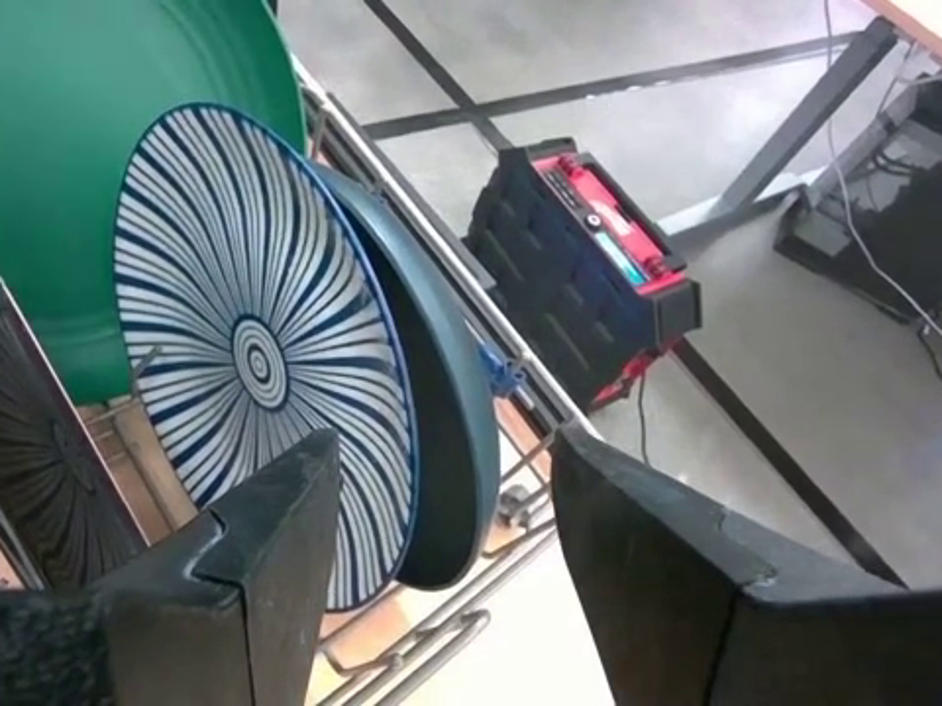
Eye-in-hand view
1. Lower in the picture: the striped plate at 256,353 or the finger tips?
The finger tips.
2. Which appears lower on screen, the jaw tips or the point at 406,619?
The point at 406,619.
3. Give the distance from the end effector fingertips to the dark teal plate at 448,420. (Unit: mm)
Approximately 89 millimetres.
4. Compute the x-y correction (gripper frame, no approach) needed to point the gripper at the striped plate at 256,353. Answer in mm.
77 millimetres left and 45 millimetres down.
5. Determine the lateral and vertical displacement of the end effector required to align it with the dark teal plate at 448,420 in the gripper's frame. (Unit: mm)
2 millimetres right and 35 millimetres down.
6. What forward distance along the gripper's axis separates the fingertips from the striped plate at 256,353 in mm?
Approximately 164 millimetres.
